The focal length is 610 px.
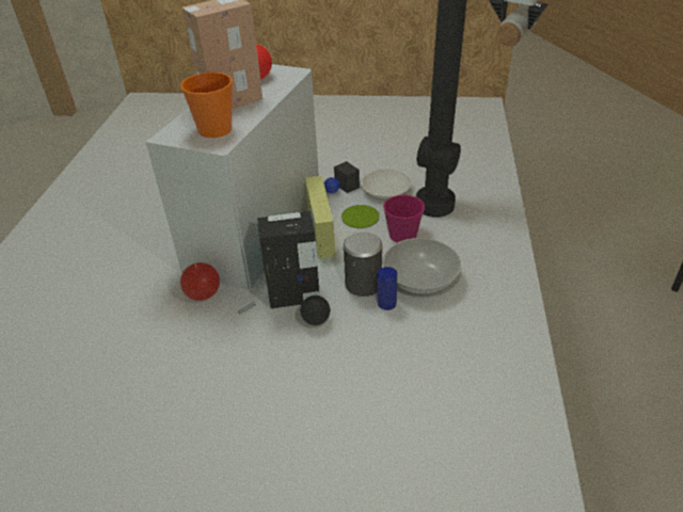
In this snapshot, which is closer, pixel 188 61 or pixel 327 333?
pixel 327 333

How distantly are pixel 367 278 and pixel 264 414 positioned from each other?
0.323m

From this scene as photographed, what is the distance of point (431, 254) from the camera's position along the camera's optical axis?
1253mm

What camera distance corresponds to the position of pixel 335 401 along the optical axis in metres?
1.005

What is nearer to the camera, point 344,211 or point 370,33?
point 344,211

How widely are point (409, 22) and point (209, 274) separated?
38.99 inches

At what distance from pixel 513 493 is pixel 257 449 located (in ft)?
1.260

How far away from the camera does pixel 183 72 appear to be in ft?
6.205

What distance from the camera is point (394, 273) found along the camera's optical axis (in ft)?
3.677

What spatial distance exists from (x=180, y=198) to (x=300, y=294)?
0.285m

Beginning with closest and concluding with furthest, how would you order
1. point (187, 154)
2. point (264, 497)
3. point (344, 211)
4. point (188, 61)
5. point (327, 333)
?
point (264, 497) < point (187, 154) < point (327, 333) < point (344, 211) < point (188, 61)

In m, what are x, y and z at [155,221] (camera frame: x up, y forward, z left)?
(0.080, 1.412, 0.431)

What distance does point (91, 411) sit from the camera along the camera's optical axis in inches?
39.71

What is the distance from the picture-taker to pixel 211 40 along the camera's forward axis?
106.1 centimetres

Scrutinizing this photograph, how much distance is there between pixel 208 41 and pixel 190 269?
1.372ft

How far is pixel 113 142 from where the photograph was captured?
5.607 feet

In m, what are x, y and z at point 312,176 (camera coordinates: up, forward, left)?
(0.183, 1.406, 0.068)

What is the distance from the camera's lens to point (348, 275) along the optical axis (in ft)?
3.837

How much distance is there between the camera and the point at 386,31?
174.2 centimetres

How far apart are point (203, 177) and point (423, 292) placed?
0.457 m

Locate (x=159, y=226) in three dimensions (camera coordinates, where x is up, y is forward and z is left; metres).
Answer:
(0.067, 1.396, 0.416)

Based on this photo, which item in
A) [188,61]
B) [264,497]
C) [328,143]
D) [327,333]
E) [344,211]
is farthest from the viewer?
[188,61]
